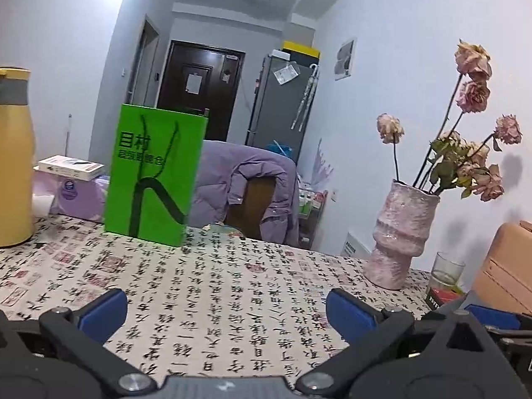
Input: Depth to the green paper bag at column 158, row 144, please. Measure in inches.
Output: The depth is 23.7 in.
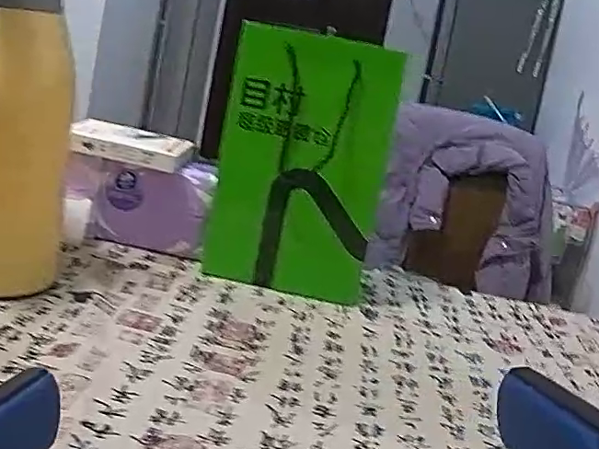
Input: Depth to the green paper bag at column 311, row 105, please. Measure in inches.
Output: The depth is 27.7 in.
